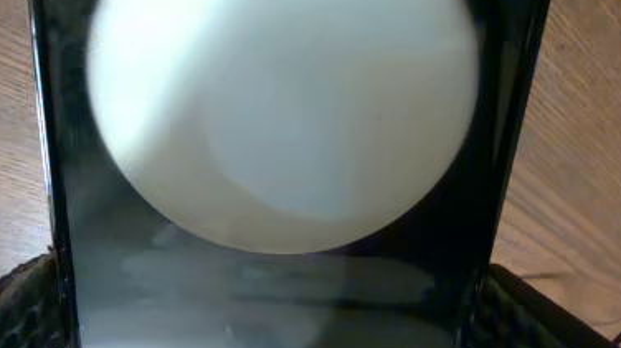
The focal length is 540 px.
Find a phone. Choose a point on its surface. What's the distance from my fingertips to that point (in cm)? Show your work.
Where the fingertips would meet: at (271, 291), depth ≈ 9.5 cm
Phone: at (215, 314), depth ≈ 9.2 cm
Ahead = object depth − fingertip depth = 9.2 − 9.5 = -0.3 cm
Right of the fingertips ≈ -1.0 cm
Down from the fingertips ≈ 0.3 cm
Total distance = √(ahead² + right² + down²) = √((-0.3)² + (-1.0)² + 0.3²) = 1.1 cm
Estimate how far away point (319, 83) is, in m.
0.08
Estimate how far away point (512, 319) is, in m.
0.08
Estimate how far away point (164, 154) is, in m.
0.08
